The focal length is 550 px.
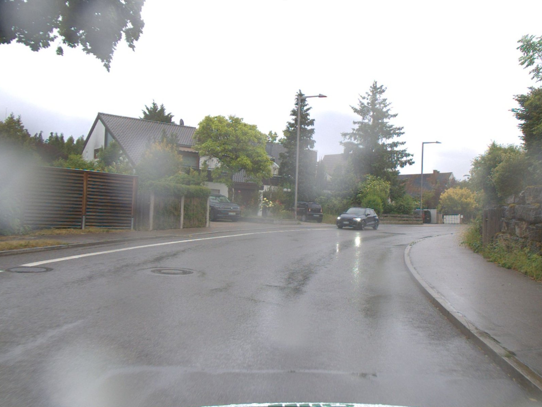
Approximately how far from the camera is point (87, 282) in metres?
9.24

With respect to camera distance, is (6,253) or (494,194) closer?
(6,253)

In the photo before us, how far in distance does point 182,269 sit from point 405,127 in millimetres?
49755

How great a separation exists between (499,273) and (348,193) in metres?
41.8

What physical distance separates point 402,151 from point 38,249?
48837mm

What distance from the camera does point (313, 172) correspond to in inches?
1966

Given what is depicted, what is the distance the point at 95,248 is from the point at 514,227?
11.0m

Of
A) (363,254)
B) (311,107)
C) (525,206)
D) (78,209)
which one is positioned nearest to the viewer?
(525,206)

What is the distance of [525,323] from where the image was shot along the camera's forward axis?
22.0 ft

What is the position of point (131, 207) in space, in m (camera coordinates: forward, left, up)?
(21.56, 5.46, -0.15)

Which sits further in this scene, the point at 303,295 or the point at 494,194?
the point at 494,194

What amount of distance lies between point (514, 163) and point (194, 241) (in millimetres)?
10775

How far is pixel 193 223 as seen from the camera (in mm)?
26258

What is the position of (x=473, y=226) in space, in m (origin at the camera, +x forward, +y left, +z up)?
(19.57, -7.31, -0.78)

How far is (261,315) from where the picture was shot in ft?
23.6

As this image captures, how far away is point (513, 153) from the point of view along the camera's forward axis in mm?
17640

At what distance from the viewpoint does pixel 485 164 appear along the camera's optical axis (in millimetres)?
19477

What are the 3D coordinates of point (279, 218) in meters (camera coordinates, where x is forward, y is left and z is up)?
(34.46, -0.54, -0.93)

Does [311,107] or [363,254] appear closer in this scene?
[363,254]

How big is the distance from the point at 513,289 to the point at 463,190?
61.7m

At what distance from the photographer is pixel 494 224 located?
15661mm

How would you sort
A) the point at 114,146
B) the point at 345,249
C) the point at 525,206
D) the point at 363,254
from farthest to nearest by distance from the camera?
the point at 114,146
the point at 345,249
the point at 363,254
the point at 525,206

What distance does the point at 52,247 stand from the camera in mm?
14314
